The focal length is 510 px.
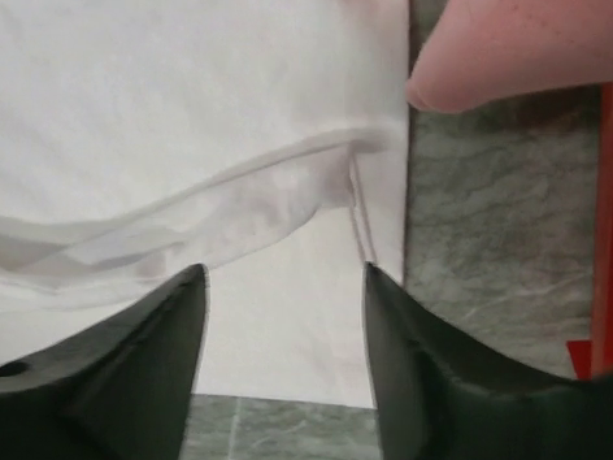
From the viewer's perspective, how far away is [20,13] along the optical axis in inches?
7.65

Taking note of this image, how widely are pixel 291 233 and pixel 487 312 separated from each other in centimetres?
9.3

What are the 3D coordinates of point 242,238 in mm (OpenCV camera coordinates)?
(-29, 4, 230)

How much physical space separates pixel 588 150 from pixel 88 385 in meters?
0.178

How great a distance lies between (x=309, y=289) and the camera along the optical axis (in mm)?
237

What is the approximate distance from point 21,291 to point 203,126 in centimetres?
15.3

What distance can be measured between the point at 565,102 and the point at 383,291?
108 mm

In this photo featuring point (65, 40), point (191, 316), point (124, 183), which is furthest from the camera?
point (124, 183)

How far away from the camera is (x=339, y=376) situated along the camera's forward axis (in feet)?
0.862

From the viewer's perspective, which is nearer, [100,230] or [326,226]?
[326,226]

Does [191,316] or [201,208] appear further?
[201,208]

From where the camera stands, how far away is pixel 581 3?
81mm

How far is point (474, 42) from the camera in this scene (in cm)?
9.7

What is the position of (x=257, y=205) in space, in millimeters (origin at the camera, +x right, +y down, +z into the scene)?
(-21, -10, 219)

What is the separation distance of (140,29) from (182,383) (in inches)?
5.35

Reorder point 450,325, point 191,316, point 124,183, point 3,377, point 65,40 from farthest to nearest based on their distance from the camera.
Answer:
point 124,183
point 65,40
point 191,316
point 450,325
point 3,377

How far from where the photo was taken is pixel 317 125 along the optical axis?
19.5cm

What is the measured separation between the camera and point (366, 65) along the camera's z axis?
180mm

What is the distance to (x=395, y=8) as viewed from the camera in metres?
0.168

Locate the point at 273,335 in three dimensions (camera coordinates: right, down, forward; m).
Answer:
(-0.017, 0.053, 0.257)

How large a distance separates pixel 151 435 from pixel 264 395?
19.5 centimetres

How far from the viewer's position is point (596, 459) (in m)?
0.036

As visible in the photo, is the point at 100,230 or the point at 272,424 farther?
the point at 272,424
